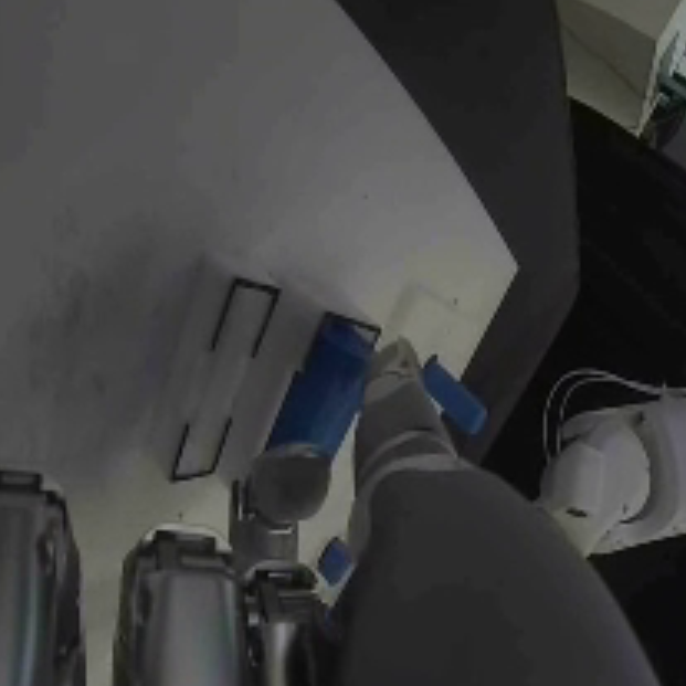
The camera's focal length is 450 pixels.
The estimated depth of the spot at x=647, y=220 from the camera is 1.25 meters.
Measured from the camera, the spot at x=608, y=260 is 1.25 meters away.
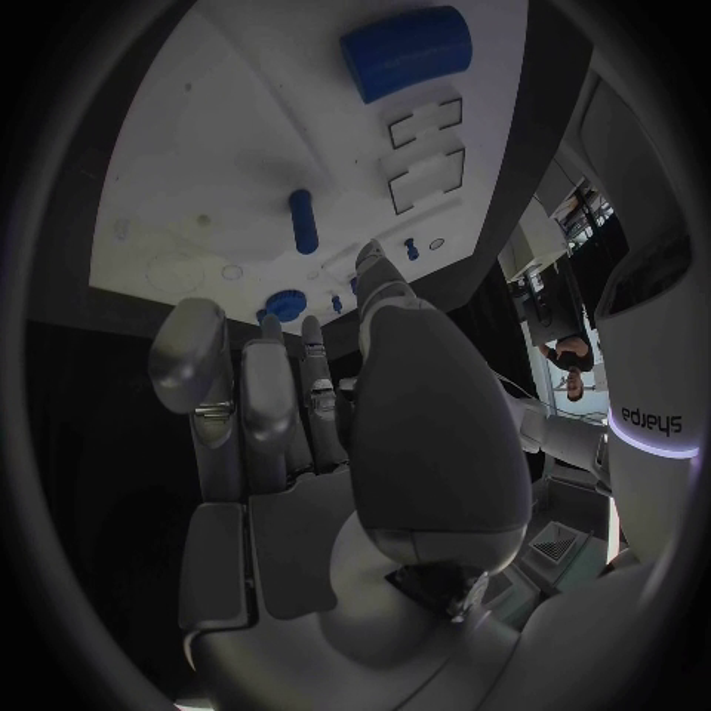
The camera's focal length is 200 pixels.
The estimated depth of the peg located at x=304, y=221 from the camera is 0.12 meters.
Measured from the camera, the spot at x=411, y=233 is 0.21 meters away.
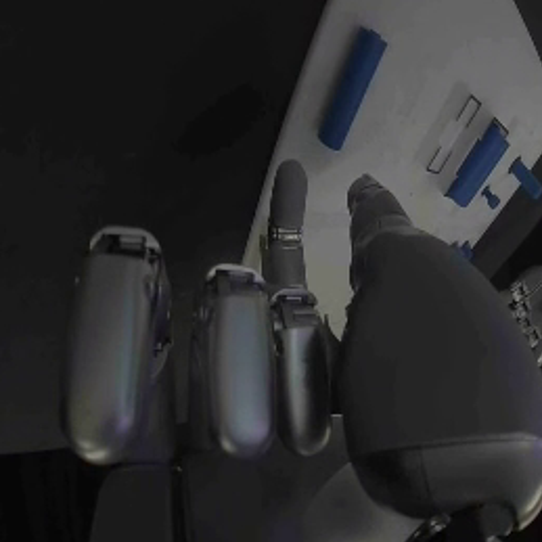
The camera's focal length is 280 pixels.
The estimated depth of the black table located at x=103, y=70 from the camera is 0.09 meters.
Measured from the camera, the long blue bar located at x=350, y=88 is 0.12 meters away.
